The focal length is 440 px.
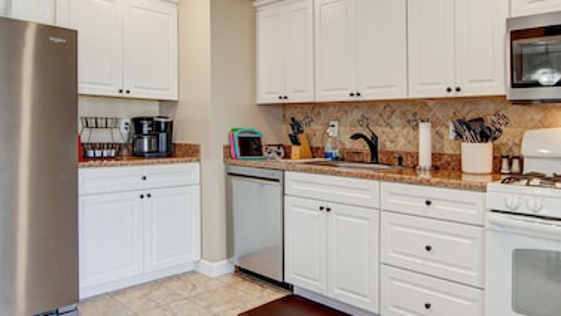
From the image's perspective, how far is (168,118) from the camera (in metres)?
3.99

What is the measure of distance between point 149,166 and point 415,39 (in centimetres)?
219

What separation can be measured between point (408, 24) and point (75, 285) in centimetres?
273

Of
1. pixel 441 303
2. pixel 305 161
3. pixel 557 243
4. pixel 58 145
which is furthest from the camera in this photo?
pixel 305 161

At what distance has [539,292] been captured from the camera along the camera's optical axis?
1.99 m

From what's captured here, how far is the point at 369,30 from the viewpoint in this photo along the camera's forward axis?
300 cm

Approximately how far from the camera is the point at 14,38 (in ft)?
8.79

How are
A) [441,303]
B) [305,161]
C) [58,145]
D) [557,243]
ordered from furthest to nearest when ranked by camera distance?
1. [305,161]
2. [58,145]
3. [441,303]
4. [557,243]

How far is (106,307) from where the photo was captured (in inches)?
126

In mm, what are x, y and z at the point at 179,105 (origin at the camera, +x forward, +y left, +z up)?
(3937, 873, 477)

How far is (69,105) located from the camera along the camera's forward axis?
9.52 ft

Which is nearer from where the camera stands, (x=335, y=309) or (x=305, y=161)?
(x=335, y=309)

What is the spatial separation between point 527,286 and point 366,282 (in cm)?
97

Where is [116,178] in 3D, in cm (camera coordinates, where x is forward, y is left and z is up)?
(336, 117, -13)

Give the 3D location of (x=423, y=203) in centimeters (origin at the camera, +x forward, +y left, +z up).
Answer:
(243, -81, -25)

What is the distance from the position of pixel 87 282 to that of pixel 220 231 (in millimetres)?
997

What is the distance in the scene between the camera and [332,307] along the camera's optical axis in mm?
3044

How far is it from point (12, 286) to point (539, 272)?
9.41 ft

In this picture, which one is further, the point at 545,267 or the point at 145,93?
the point at 145,93

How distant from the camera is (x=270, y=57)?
3755 mm

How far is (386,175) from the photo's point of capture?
2.60 metres

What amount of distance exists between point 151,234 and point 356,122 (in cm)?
183

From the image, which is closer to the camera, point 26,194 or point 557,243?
point 557,243
